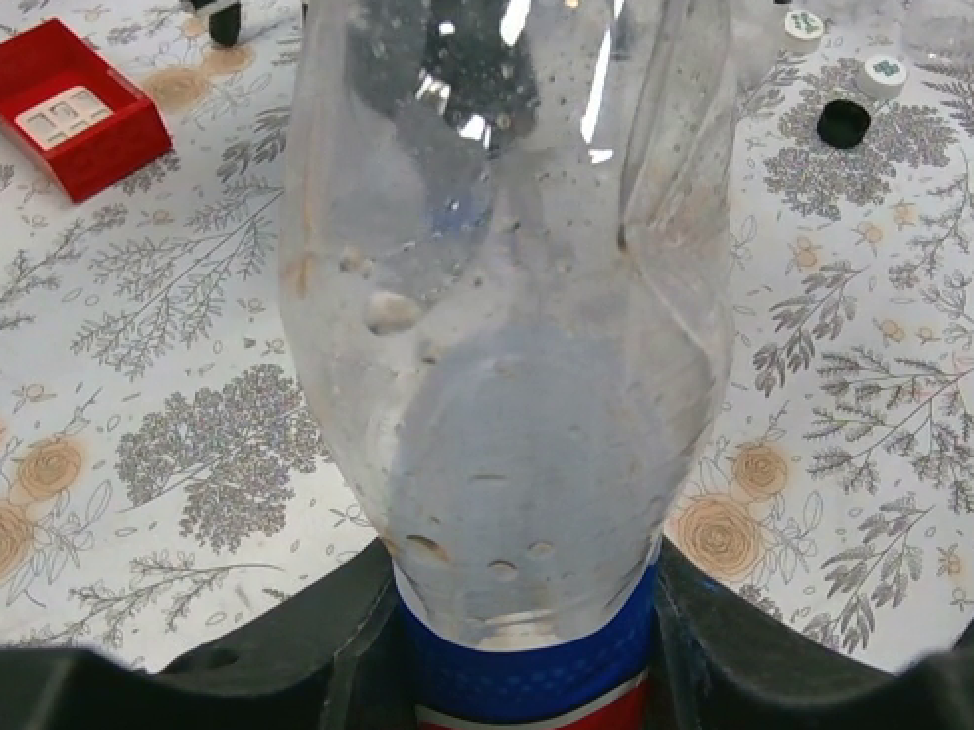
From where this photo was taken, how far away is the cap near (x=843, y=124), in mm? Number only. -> 479
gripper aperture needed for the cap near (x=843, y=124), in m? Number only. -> 0.029
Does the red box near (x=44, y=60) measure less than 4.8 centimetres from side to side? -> no
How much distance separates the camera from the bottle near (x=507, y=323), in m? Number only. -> 0.065
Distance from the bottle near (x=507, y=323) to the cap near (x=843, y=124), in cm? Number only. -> 48.9
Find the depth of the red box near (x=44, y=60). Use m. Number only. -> 0.452
